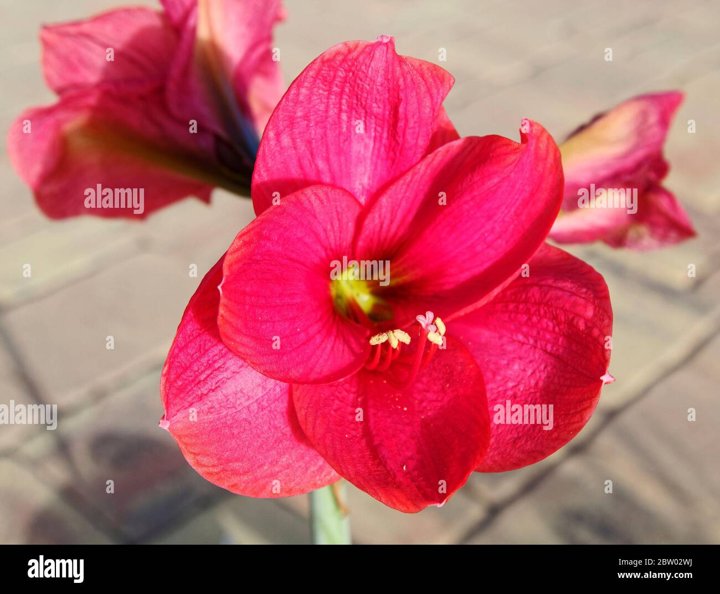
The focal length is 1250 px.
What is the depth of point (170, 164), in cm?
49.5
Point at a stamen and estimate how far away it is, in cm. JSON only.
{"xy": [420, 350], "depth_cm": 42.3}
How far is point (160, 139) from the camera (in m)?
0.494
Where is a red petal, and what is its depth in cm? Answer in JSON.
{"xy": [234, 410], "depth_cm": 41.8}
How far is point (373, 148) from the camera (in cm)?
41.8
